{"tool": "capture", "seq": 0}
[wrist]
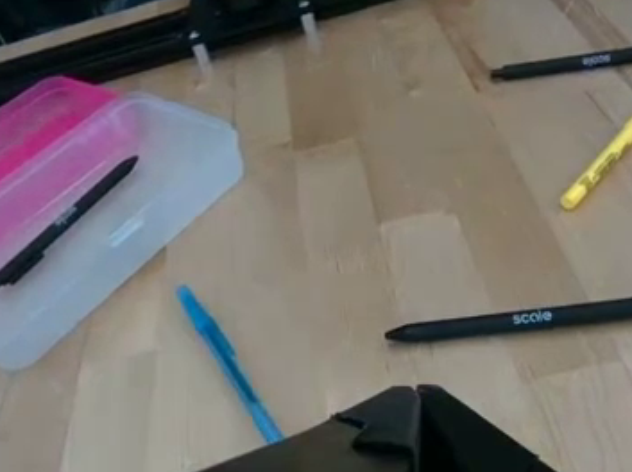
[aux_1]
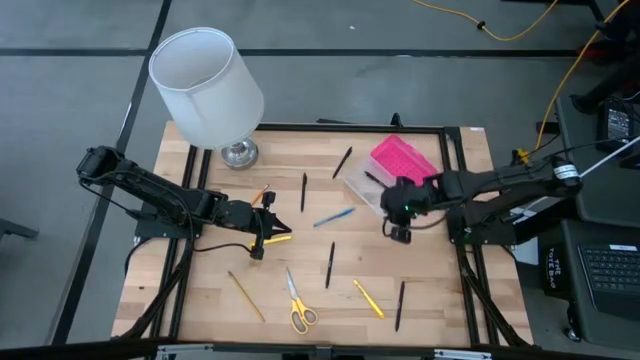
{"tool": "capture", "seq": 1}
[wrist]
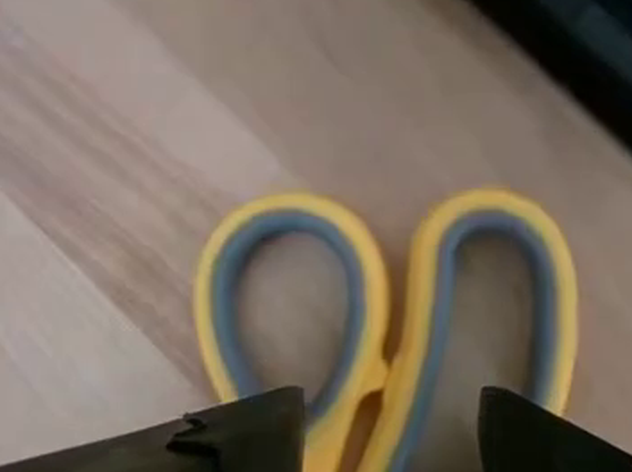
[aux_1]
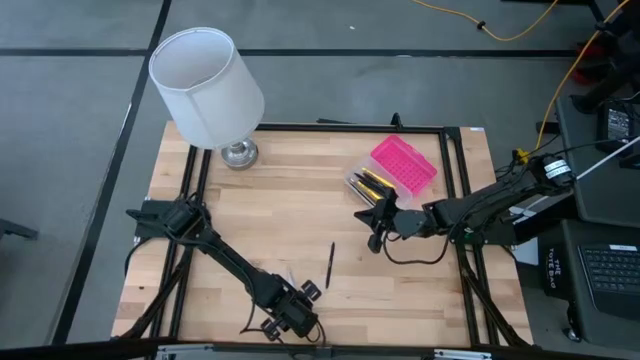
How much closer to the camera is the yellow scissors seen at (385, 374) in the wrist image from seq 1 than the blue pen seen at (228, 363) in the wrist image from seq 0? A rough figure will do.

20 cm

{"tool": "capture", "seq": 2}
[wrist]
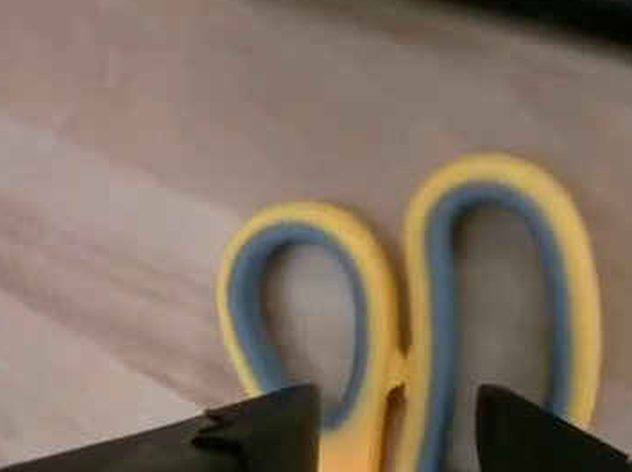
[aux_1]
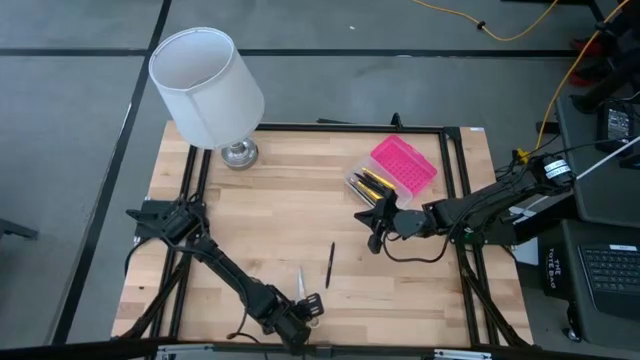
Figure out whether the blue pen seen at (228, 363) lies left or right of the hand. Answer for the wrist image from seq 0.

left

